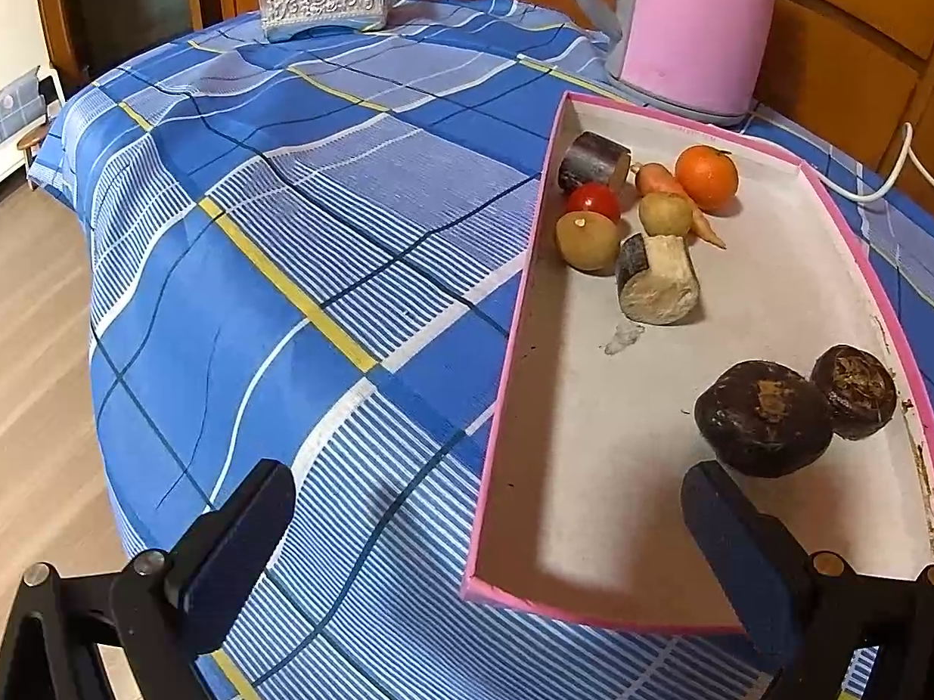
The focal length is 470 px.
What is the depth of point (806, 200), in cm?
25.6
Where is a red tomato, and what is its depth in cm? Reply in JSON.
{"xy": [594, 196], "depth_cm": 20.8}
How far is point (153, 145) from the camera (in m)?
0.26
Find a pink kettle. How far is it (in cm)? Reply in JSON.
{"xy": [686, 29], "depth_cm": 29.2}
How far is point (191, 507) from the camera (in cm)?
17.5
